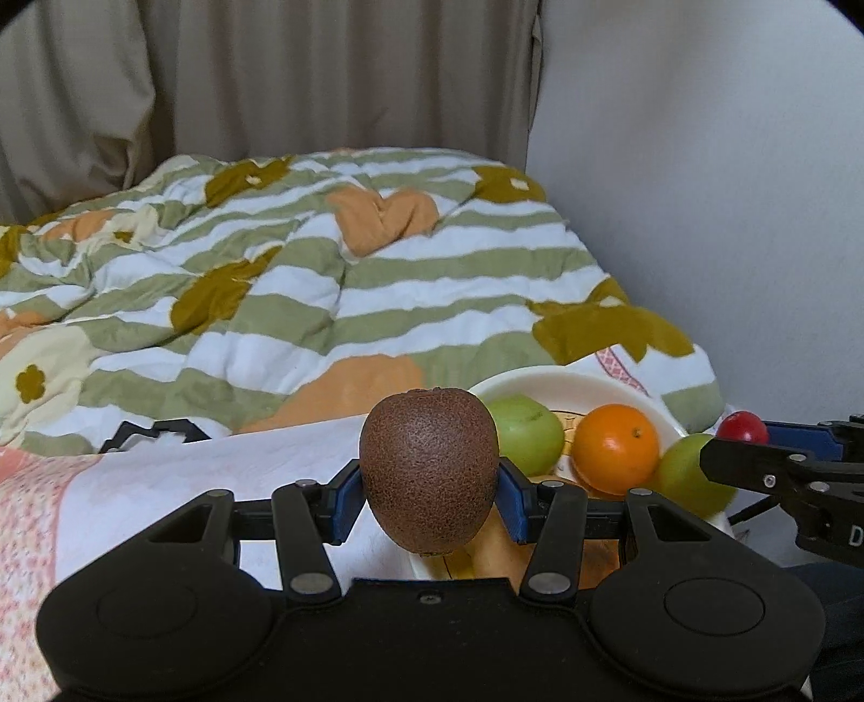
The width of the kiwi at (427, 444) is 4.6 centimetres.
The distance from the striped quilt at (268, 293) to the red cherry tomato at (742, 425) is 55.5 centimetres.
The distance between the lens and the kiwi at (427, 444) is 12.7 centimetres.
